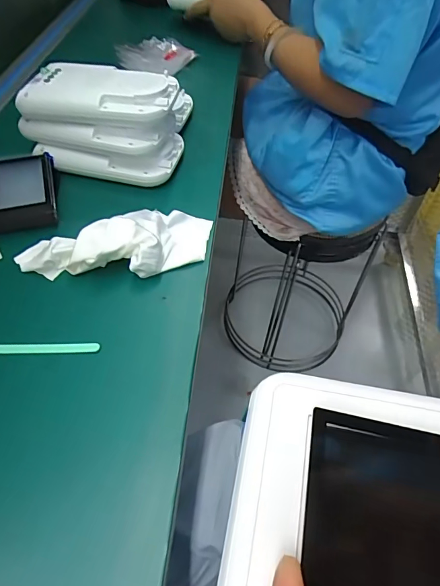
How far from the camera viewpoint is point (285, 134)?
0.688 metres

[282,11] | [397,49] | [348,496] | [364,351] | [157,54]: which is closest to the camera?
[348,496]

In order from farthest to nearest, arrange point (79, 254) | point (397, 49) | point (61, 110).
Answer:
point (397, 49)
point (61, 110)
point (79, 254)

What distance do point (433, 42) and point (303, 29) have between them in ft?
0.626

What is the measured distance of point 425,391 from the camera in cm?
107.5

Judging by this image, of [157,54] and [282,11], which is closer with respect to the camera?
[157,54]

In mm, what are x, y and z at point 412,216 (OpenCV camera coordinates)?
(646, -258, 1360)

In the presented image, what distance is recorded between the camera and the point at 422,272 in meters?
1.264

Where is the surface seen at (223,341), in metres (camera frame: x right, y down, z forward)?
(0.011, 0.145, 1.204)

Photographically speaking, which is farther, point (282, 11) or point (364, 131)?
point (282, 11)

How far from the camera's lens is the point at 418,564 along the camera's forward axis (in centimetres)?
16.3

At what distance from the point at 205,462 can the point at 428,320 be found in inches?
38.41

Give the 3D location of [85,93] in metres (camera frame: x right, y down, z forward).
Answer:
(-0.135, -0.200, 0.406)

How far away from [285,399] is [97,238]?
10.16 inches

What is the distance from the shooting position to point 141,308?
0.352 m

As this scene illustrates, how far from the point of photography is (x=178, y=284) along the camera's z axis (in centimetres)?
36.2

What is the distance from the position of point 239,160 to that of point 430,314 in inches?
29.63

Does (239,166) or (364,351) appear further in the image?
(364,351)

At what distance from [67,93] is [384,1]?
1.181 feet

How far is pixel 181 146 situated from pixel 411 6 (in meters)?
0.296

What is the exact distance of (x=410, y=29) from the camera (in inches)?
18.02

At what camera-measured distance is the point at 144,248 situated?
0.349 meters

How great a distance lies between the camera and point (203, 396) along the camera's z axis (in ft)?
3.779
